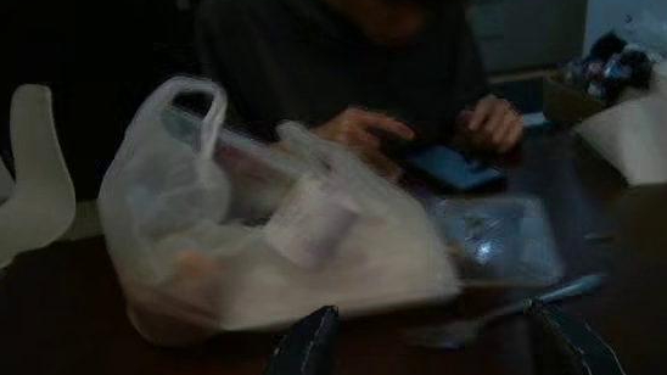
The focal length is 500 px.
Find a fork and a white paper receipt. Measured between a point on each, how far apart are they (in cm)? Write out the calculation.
Fork: pixel (453, 335), depth ≈ 36.5 cm
White paper receipt: pixel (318, 213), depth ≈ 34.2 cm
Offset across the image ≈ 12.9 cm
Depth offset = 36.5 - 34.2 = 2.3 cm
Total distance = √(offset across the image² + depth offset²) = √(12.9² + 2.3²) = 13.1 cm
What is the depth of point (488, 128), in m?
0.641
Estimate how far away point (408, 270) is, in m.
0.379
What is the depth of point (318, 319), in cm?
10.2
